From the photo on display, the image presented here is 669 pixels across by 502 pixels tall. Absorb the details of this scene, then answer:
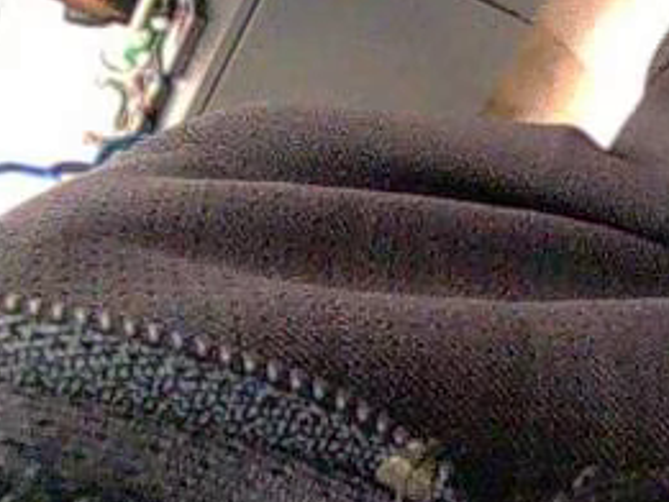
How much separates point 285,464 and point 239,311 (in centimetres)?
1.2

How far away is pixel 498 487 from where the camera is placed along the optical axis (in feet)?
0.219

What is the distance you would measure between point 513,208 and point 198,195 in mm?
33

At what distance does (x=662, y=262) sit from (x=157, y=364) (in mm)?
53

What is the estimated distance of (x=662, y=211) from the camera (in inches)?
3.78

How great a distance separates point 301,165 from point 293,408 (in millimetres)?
35

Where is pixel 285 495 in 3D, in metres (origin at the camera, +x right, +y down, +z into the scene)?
(-0.003, 0.014, 0.062)

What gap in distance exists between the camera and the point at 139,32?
1328 mm

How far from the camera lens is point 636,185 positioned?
0.097 m

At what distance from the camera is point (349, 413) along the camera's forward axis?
6.3 cm

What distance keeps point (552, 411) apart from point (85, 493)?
31mm

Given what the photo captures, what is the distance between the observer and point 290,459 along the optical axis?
6.2cm

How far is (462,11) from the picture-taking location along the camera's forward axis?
1028 mm

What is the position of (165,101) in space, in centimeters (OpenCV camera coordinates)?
(-18.7, -17.2, 119.1)

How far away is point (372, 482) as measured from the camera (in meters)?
0.062

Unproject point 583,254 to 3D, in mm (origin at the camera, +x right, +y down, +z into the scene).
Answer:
(23, 0, 94)

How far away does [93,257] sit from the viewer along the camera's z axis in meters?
0.072
